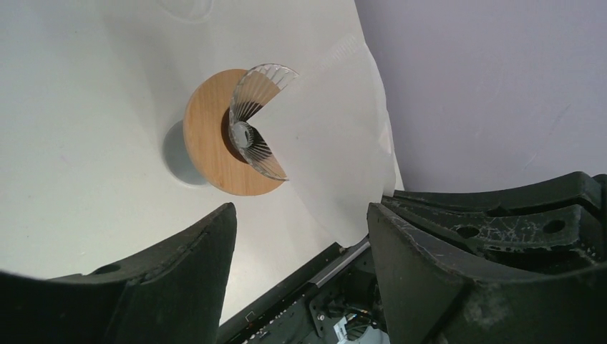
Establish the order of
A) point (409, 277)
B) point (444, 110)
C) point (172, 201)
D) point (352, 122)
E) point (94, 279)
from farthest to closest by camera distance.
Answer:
1. point (444, 110)
2. point (172, 201)
3. point (352, 122)
4. point (409, 277)
5. point (94, 279)

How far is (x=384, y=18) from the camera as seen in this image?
2.194 ft

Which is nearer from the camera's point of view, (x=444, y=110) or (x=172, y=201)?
(x=172, y=201)

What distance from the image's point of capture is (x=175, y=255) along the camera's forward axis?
0.279ft

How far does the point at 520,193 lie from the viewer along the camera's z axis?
0.146 meters

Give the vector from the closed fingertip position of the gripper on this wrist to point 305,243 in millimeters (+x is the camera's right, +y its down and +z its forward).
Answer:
(2, 98, 359)

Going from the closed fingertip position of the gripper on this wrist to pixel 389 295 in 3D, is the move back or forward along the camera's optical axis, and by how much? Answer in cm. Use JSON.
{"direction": "back", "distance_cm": 3.7}

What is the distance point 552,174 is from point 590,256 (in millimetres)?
573

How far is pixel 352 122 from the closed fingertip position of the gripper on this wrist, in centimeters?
5.0

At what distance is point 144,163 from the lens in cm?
35.8

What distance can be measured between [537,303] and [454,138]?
2.230 feet

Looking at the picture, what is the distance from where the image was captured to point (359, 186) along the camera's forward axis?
0.567 feet

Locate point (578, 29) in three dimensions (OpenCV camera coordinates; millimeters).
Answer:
(423, -221, 472)

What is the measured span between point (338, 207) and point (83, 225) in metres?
0.284

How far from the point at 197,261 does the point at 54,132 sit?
312 millimetres

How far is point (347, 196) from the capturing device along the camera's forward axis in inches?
7.03

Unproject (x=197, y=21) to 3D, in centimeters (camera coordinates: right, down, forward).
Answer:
(-14.6, -20.6, 41.4)

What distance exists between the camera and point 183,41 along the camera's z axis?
400 mm

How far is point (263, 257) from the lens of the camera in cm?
45.4

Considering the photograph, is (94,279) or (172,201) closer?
(94,279)

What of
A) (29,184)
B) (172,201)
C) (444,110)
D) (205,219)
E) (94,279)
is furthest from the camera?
(444,110)

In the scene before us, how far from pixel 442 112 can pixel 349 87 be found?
583 mm

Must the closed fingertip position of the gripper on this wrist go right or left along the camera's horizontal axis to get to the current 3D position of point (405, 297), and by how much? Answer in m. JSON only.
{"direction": "right", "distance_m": 0.033}

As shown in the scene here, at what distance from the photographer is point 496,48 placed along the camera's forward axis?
55.0 cm

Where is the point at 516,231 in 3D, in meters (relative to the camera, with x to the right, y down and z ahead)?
(0.088, 0.024, 0.127)

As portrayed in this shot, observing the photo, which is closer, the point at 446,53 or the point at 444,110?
the point at 446,53

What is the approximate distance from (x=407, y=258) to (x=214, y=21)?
0.444 meters
